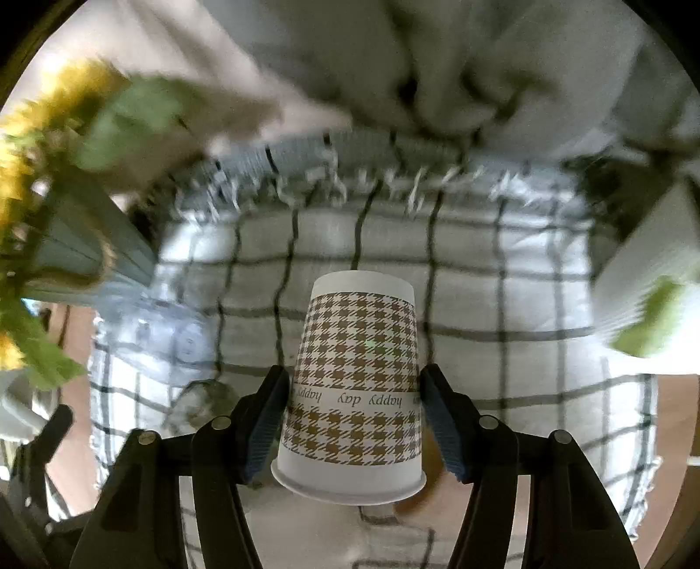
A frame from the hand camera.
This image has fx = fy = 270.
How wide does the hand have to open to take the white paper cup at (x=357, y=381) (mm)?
51 millimetres
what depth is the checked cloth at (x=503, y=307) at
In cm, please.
19.1 centimetres
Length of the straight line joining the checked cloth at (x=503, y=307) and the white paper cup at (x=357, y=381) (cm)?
15.4 centimetres
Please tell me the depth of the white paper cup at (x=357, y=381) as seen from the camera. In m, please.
0.096 metres
